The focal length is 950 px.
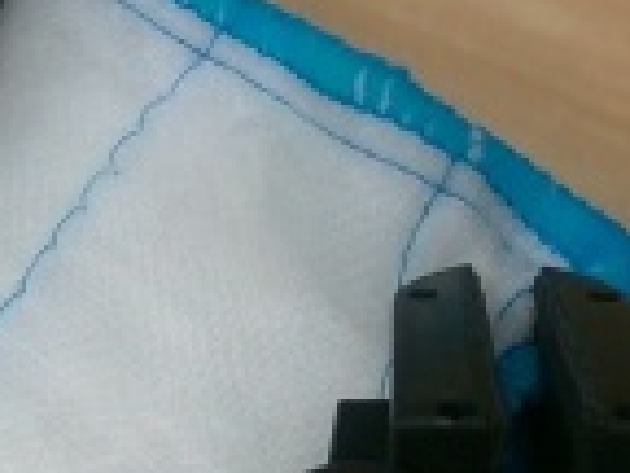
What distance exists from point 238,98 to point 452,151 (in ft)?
0.097

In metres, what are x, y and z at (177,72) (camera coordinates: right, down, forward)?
(-0.016, -0.020, 0.122)

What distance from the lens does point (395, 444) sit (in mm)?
73

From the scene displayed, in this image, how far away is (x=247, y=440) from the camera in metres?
0.101

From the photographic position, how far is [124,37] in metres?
0.123

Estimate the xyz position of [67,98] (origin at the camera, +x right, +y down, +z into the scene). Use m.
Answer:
(-0.030, -0.017, 0.122)

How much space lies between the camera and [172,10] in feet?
0.404

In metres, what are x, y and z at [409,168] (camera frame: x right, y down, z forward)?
(0.011, -0.007, 0.105)

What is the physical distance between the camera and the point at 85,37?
12.3 centimetres

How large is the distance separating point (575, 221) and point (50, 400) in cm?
6.1

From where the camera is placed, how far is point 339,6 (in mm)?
164

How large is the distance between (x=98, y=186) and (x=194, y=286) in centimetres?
1.9

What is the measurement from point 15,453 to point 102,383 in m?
0.012

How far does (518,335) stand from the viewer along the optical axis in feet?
0.309

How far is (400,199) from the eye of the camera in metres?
0.104

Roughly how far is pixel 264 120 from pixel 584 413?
2.32 inches

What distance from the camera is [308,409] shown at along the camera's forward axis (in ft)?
0.327
